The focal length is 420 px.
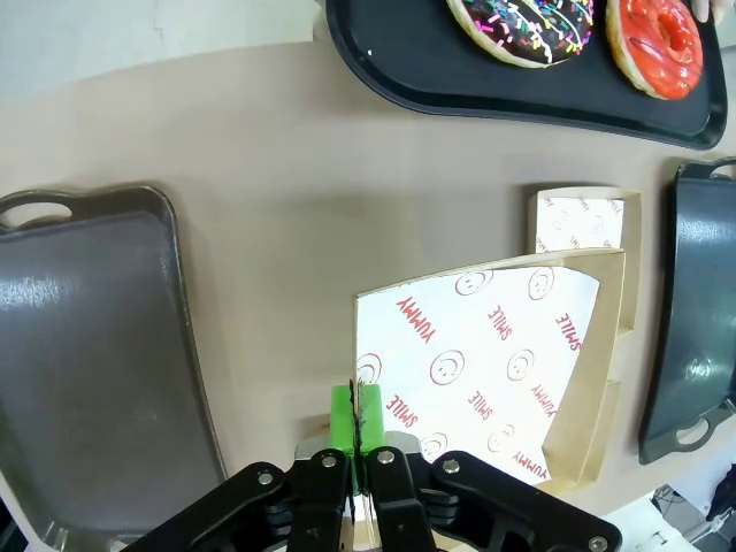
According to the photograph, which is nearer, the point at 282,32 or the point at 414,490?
the point at 414,490

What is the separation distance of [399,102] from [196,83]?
0.534 ft

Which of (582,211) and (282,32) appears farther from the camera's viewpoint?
(582,211)

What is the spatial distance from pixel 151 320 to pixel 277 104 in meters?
0.203

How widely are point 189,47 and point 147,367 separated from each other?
0.886ft

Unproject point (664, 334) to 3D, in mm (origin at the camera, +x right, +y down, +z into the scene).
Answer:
(353, 62, 405)

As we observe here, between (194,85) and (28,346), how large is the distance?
284mm

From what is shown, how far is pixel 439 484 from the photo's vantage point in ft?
0.303

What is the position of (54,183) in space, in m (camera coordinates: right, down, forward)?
(-0.267, -0.084, 0.278)

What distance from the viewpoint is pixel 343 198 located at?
1.061ft

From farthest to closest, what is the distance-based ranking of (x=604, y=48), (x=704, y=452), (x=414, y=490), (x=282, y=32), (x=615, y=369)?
1. (x=704, y=452)
2. (x=615, y=369)
3. (x=604, y=48)
4. (x=282, y=32)
5. (x=414, y=490)

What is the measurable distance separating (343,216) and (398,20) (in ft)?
0.570

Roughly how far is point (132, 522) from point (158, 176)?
36.3cm

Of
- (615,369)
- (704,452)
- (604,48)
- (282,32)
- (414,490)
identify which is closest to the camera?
(414,490)

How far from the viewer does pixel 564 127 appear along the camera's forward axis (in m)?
0.341

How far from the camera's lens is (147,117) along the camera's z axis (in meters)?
0.284

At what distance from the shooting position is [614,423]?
42.9cm

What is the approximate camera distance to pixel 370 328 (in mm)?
148

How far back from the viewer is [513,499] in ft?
0.267

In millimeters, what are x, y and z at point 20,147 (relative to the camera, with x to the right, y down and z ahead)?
(-309, -119, 264)

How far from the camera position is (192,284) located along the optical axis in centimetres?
31.8

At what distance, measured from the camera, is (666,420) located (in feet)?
1.470

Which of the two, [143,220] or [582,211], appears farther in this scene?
[582,211]
